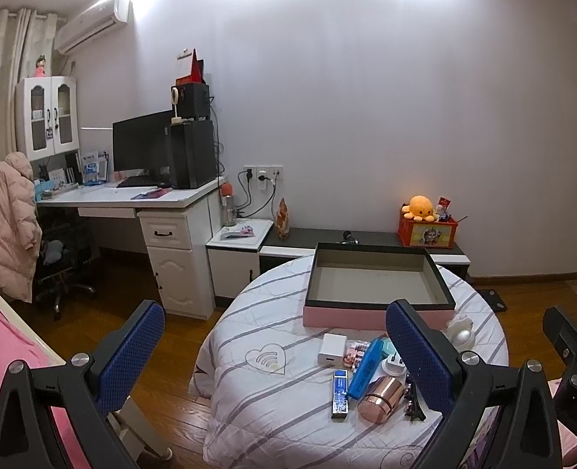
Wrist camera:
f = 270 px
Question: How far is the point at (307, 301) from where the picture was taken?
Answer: ~45.2 cm.

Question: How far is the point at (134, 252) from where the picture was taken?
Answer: ~210.8 cm.

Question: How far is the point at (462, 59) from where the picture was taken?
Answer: ~113.6 cm.

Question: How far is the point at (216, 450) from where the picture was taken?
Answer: ~30.9 cm.

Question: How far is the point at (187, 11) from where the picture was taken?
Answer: ~125.2 cm.

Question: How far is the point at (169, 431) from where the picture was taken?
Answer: ~77.8 cm.

